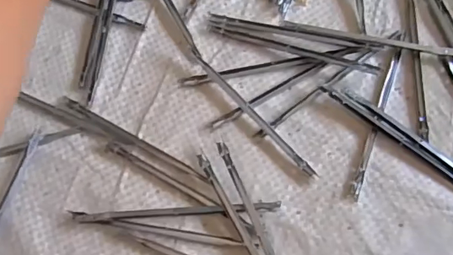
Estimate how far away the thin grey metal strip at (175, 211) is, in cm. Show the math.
Opposite edges: (72, 218), (280, 207)
True span ≈ 13.6 cm
Span in pixels = sqrt((280 - 72)^2 + (218 - 207)^2) = 208 px
Focal length ≈ 480 px
Depth = focal length * true span / span in pixels = 480 * 13.6 / 208 = 31.4 cm
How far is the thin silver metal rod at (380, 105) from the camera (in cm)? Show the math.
Opposite edges: (401, 33), (354, 201)
True span ≈ 12.0 cm
Span in pixels = sqrt((401 - 354)^2 + (201 - 33)^2) = 174 px
Depth = focal length * true span / span in pixels = 480 * 12.0 / 174 = 33.1 cm
